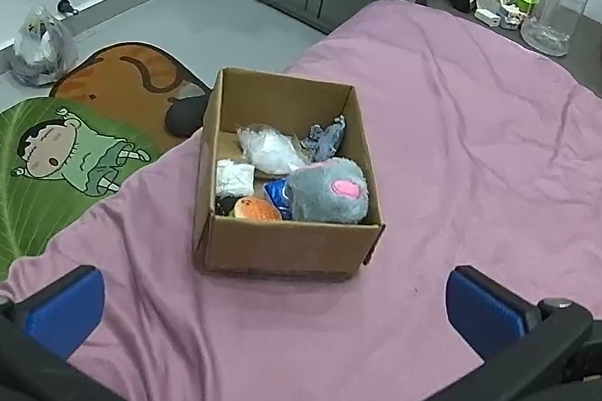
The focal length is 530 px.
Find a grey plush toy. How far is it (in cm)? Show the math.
Position in the image: (326, 192)
Opposite edges: (286, 190), (367, 190)
Span in pixels = 367 - 286 = 81 px
Real span ≈ 7.3 cm
Distance = focal length * real span / span in pixels = 530 * 7.3 / 81 = 47.8 cm
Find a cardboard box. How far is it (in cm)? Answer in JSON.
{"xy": [245, 97], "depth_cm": 58.6}
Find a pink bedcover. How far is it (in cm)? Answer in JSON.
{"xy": [502, 169], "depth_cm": 65.4}
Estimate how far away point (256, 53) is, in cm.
160.4
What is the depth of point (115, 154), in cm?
119.3
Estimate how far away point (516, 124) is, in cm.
72.6
